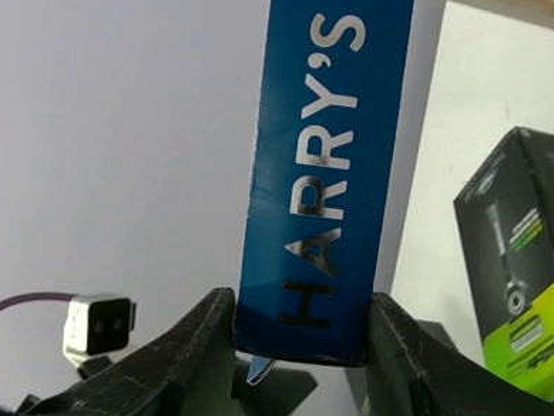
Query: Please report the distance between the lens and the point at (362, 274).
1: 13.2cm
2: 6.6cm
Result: 1: 13.2cm
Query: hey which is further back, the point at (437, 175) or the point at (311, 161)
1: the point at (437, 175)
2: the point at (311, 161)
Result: 1: the point at (437, 175)
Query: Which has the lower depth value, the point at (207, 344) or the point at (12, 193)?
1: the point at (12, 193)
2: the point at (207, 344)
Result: 2: the point at (207, 344)
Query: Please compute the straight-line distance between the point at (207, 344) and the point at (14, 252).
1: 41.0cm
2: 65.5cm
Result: 2: 65.5cm
